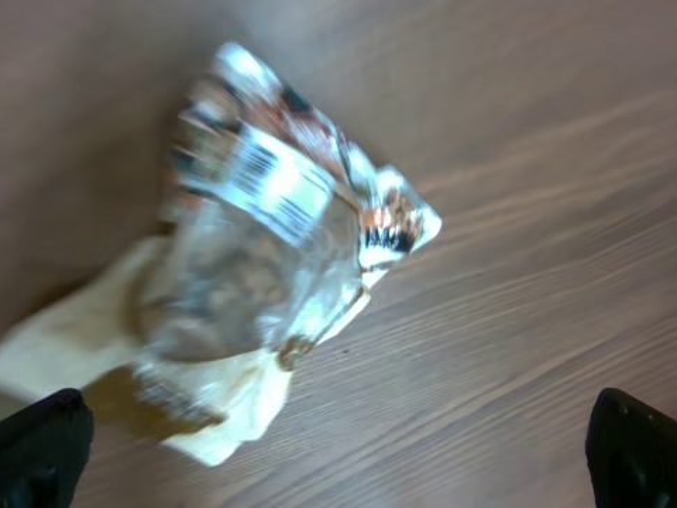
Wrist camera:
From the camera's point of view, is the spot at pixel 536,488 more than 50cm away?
nope
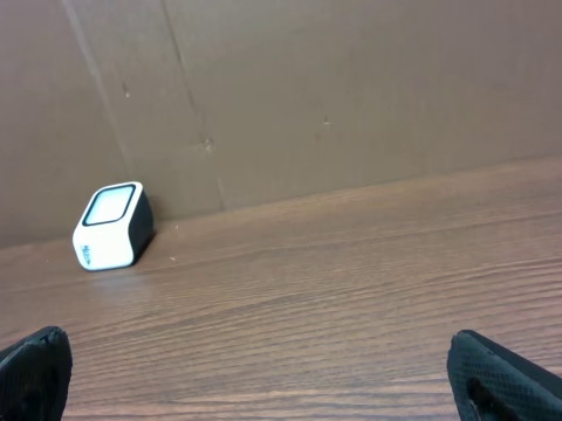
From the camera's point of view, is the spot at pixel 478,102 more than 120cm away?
nope
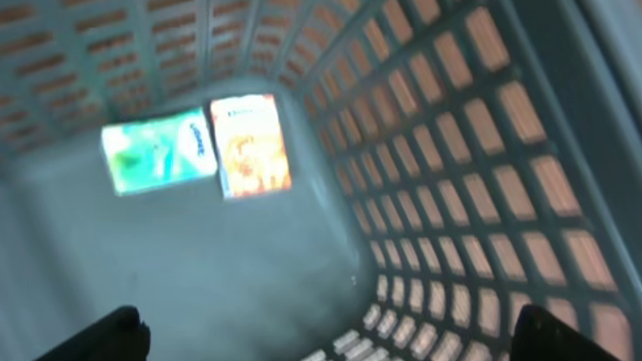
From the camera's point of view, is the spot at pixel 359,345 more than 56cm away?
nope
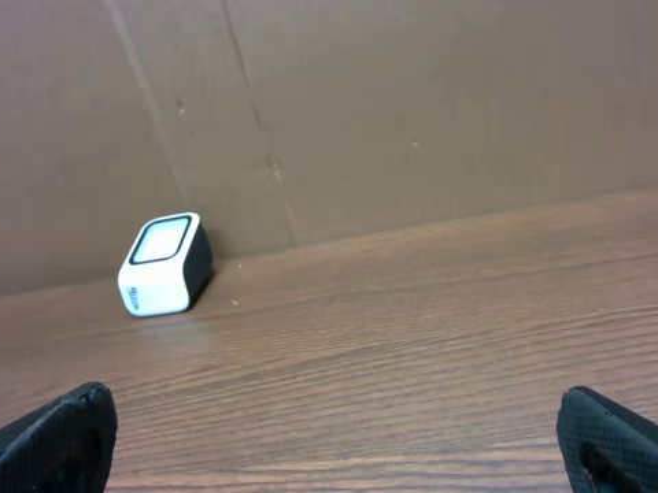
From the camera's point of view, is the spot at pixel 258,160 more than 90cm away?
nope
